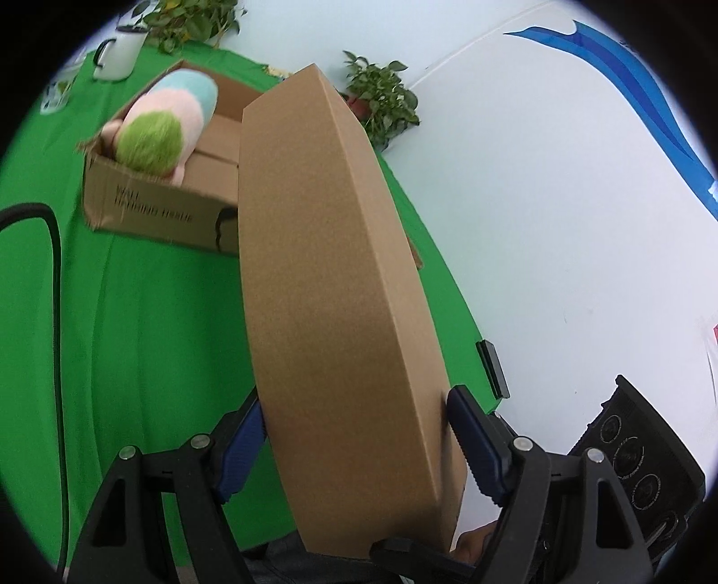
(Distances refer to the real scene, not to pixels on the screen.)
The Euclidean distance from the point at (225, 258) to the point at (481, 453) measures 26.8cm.
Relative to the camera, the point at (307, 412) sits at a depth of 9.3cm.
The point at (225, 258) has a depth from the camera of 24.8cm.
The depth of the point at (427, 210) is 93.4cm.
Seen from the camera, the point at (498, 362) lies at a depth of 66.3cm.
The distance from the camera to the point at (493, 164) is 76.1cm.
